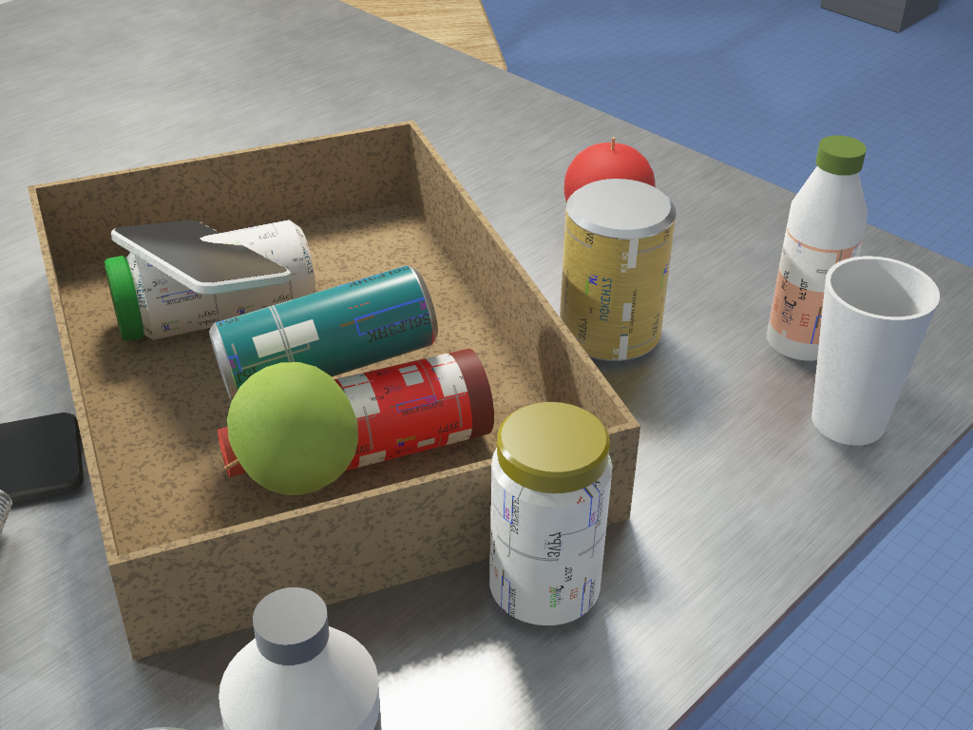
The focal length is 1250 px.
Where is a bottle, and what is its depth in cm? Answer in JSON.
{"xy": [817, 244], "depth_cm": 83.2}
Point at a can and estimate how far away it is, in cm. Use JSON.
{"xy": [617, 267], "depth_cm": 83.2}
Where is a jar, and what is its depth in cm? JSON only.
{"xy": [549, 512], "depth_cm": 63.7}
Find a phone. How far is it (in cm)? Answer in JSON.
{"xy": [200, 258], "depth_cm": 84.2}
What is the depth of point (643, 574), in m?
0.73
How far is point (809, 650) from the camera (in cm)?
158.5
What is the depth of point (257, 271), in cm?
82.5
